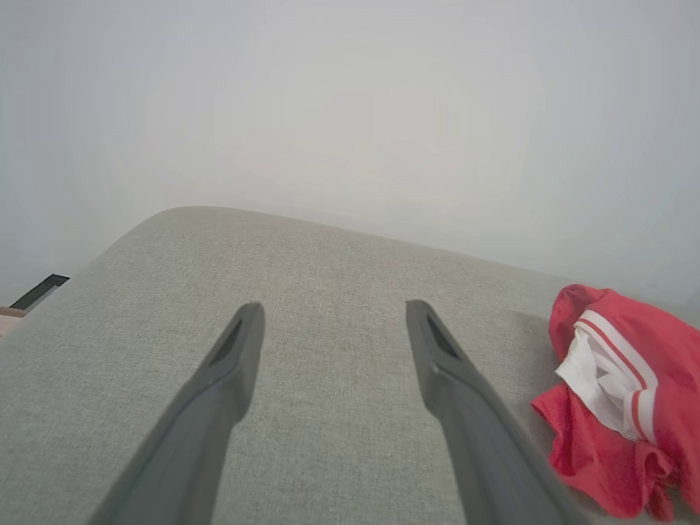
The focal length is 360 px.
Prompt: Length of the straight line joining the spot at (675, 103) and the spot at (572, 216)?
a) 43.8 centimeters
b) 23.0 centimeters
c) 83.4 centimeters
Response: b) 23.0 centimeters

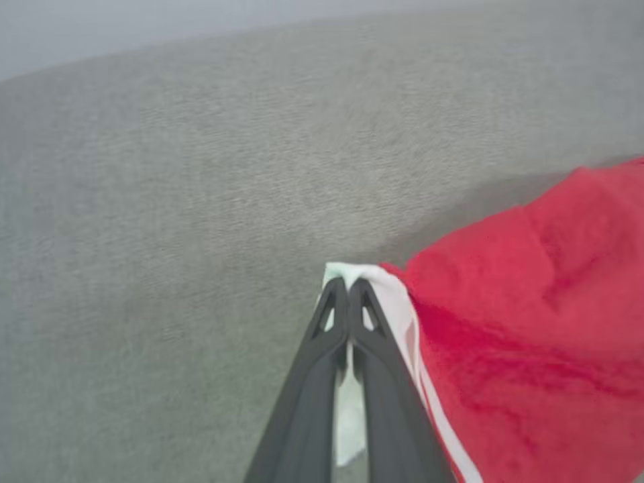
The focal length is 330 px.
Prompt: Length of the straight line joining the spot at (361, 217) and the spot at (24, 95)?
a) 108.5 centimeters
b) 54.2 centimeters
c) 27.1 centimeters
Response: c) 27.1 centimeters

